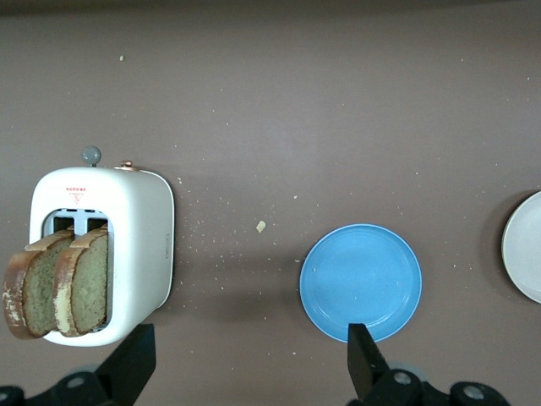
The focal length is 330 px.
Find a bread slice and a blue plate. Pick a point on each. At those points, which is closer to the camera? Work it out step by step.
Bread slice: pixel (29, 310), depth ≈ 33.1 cm
Blue plate: pixel (361, 271), depth ≈ 54.4 cm
Depths: 33.1 < 54.4
Answer: bread slice
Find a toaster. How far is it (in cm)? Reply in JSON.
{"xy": [124, 196], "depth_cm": 39.0}
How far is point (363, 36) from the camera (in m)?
0.53
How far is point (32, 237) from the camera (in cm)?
39.0
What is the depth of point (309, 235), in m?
0.55
